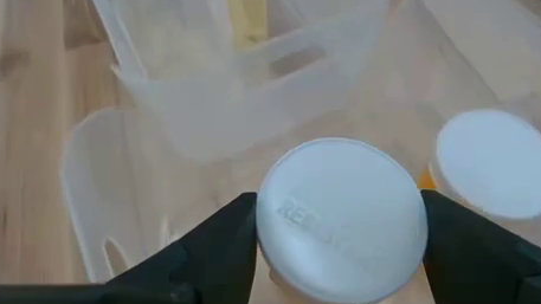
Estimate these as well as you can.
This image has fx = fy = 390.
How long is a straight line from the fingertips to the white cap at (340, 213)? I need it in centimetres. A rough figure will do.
1cm

